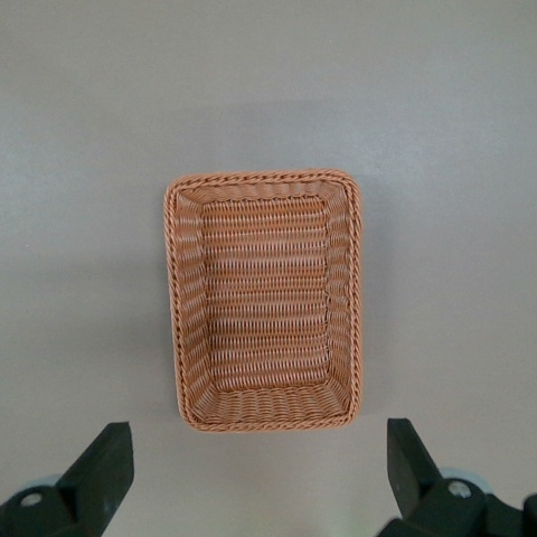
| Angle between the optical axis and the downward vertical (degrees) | 9° |
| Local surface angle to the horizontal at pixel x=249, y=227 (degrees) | 1° |
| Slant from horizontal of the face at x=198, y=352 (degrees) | 66° |
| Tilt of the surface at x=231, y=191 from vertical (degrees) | 26° |
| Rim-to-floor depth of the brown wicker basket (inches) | 2.1 inches |
